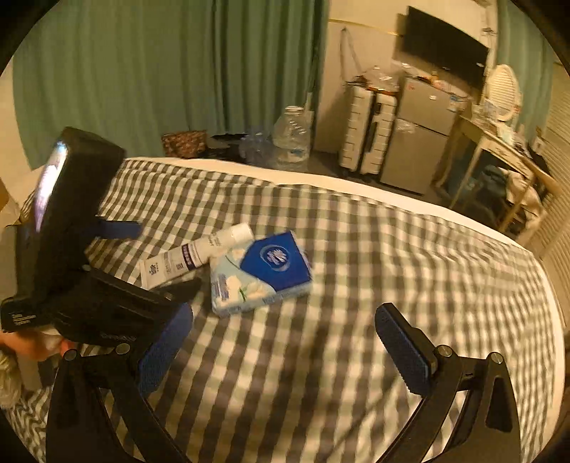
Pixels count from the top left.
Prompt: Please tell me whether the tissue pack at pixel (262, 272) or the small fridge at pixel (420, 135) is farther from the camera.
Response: The small fridge

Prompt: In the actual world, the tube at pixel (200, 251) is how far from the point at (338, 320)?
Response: Roughly 12.1 centimeters

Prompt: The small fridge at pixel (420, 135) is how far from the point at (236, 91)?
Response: Roughly 146.8 centimeters

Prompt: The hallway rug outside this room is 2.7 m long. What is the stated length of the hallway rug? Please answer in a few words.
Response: 2.7 m

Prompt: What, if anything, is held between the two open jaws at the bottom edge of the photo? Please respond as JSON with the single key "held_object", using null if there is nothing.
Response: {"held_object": null}

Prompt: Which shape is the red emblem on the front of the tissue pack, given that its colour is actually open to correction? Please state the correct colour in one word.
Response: Blue

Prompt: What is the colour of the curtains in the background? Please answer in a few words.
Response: Muted green

